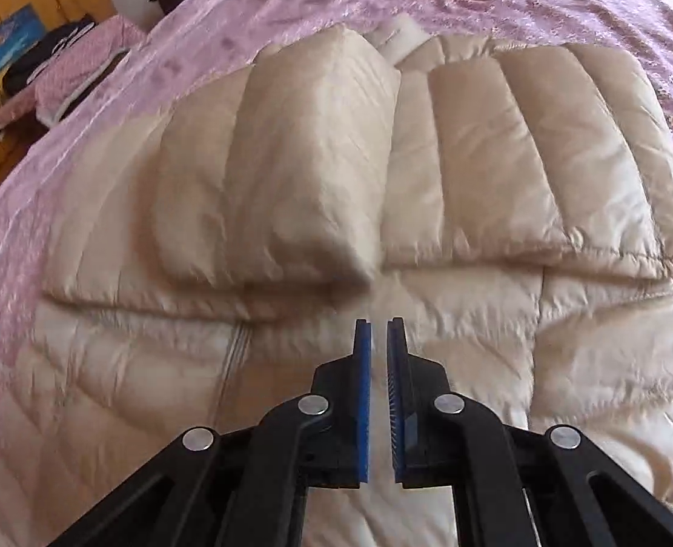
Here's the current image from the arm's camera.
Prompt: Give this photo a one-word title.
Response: Folding

Prompt: Going by depth from the camera, is the beige puffer jacket near (486,357) the nearer one relative to point (220,226)? Yes or no?
Response: yes

Prompt: Quick check: how far is point (153,357) from the beige puffer jacket near (486,357)?
Response: ~16.3 centimeters

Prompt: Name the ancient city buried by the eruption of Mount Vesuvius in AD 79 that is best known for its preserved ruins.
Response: Pompeii

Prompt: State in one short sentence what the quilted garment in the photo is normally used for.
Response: It is worn to keep the body warm in cold weather.

Prompt: Measure point (220,226) to point (346,444), straight line.
Response: ~11.3 centimeters

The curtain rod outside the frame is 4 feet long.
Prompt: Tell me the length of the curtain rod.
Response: 4 feet

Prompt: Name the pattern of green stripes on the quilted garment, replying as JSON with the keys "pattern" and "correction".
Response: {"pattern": null, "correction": "The garment has no green stripes; it is plain beige with stitched seams."}

